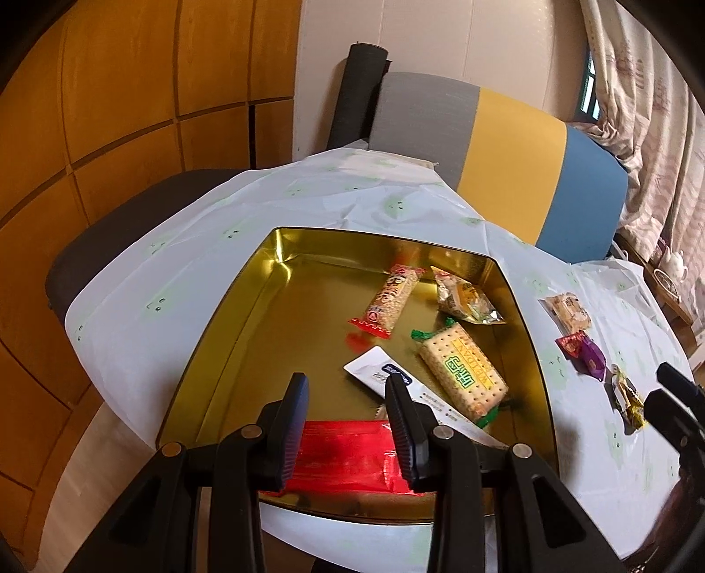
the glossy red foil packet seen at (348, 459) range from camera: 157 millimeters
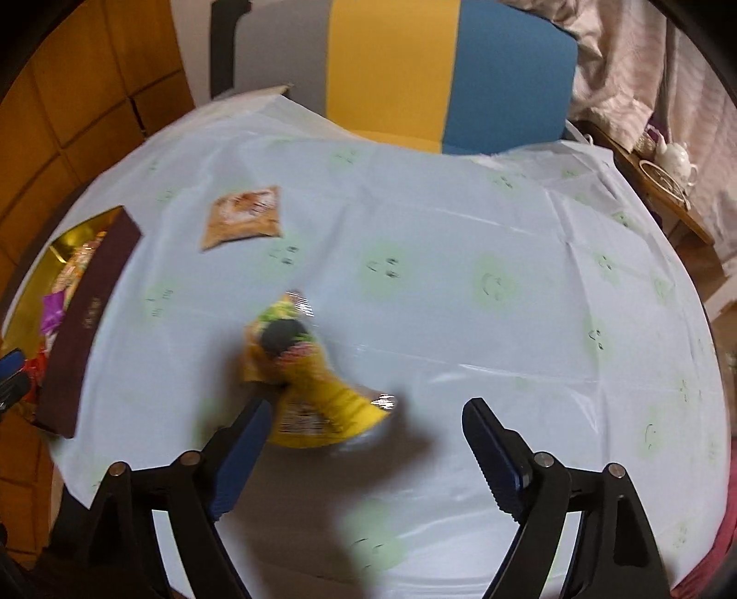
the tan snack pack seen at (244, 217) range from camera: 242 millimeters
